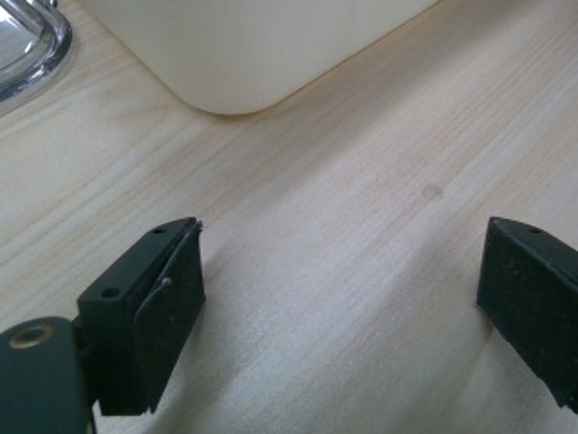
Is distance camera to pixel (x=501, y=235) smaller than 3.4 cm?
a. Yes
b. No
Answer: b. No
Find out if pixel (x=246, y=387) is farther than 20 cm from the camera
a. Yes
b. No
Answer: b. No
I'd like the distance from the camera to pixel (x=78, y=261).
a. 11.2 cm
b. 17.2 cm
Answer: a. 11.2 cm
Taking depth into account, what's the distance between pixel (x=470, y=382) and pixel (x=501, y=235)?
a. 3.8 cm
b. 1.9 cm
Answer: a. 3.8 cm
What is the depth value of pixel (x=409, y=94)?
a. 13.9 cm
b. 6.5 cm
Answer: a. 13.9 cm
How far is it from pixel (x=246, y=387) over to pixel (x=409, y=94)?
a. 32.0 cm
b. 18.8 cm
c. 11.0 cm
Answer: c. 11.0 cm
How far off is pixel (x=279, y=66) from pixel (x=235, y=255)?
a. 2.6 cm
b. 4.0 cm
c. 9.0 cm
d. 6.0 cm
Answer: d. 6.0 cm
